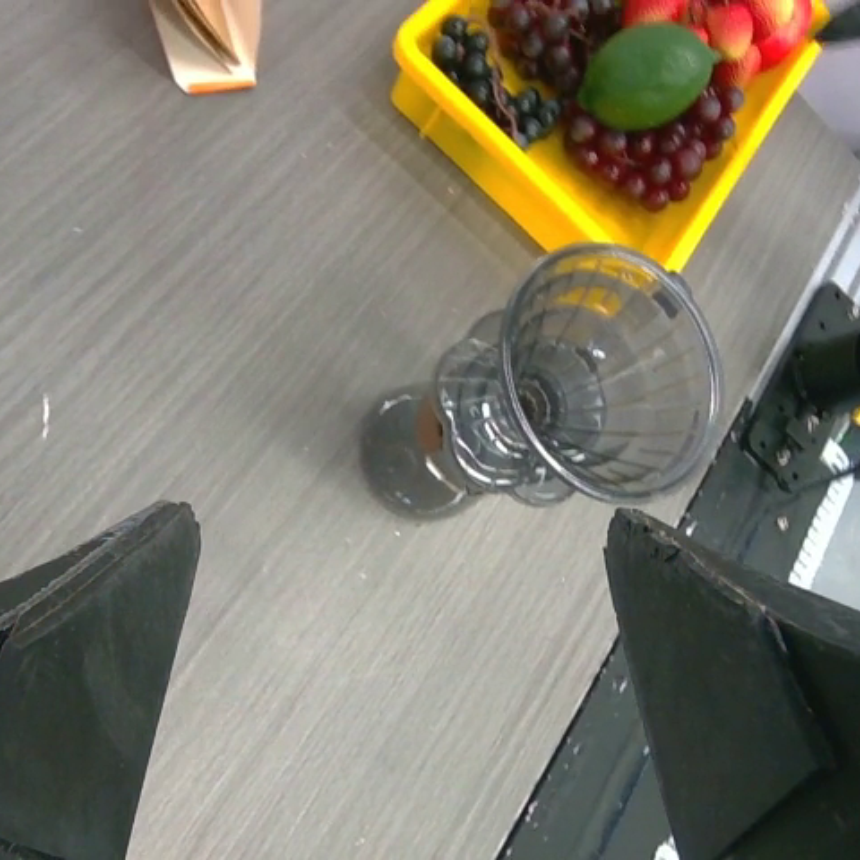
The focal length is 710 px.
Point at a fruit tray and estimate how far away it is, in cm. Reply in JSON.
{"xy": [534, 183], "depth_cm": 46.1}
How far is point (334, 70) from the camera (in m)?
0.492
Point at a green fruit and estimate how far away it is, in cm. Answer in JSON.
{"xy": [651, 70], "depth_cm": 46.7}
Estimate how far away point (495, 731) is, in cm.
44.6
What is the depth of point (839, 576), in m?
0.578
